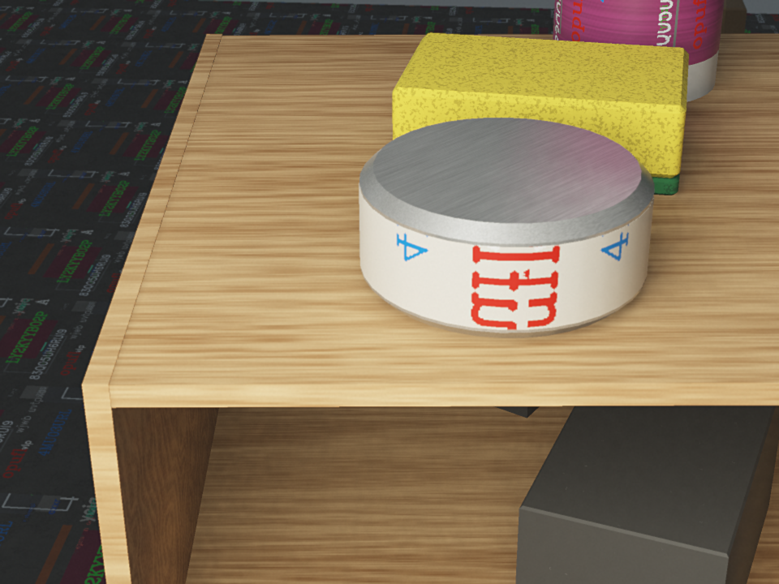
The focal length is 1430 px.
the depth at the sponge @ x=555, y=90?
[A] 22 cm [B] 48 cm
B
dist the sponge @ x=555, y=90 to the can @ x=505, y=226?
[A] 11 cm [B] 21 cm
A
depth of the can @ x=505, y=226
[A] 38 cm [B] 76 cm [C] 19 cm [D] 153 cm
A
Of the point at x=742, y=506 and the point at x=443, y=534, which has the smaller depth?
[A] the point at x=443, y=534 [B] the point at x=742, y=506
B
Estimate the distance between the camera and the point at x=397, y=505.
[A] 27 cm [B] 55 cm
B
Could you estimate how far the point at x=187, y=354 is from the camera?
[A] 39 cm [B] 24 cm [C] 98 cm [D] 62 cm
A
